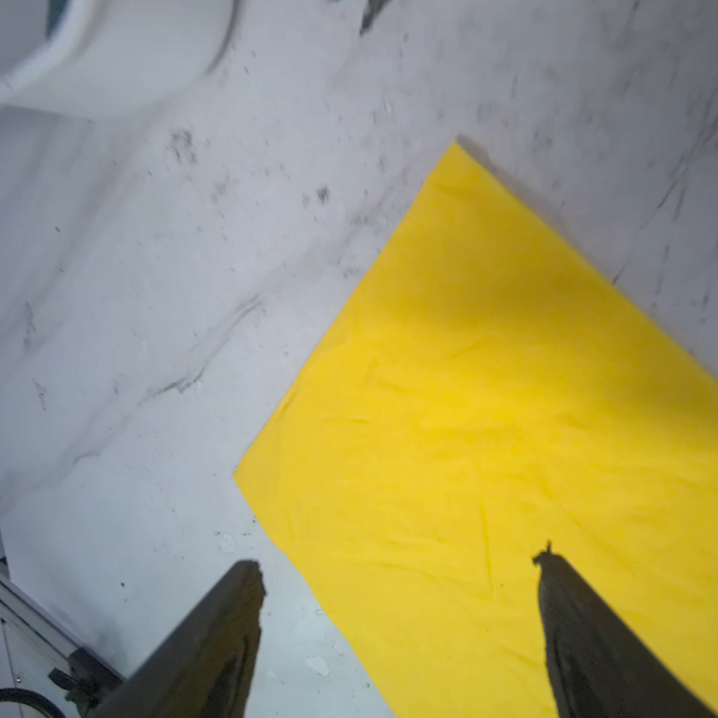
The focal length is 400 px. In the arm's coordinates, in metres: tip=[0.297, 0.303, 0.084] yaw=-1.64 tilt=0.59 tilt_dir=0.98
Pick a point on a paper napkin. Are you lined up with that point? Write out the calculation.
Paper napkin: pixel (542, 435)
Going straight down, the gripper lands at: (484, 452)
Error right in the picture ≈ 0.020 m
Error up in the picture ≈ 0.010 m
Picture right, in the arm's axes = (cos(yaw), sin(yaw)) = (cos(-1.64), sin(-1.64)) = (-0.069, -0.998)
Picture up, in the arm's axes = (-sin(yaw), cos(yaw)) = (0.998, -0.069)
Move = error right × picture right + error up × picture up = 0.020 × (-0.069, -0.998) + 0.010 × (0.998, -0.069) = (0.009, -0.021) m
New position = tip + move = (0.297, 0.303) + (0.009, -0.021) = (0.306, 0.282) m
Length of the move = √(0.009² + (-0.021)²) = 0.023 m
Lined up (within 0.02 m)? 0.023 ≥ 0.02, so no
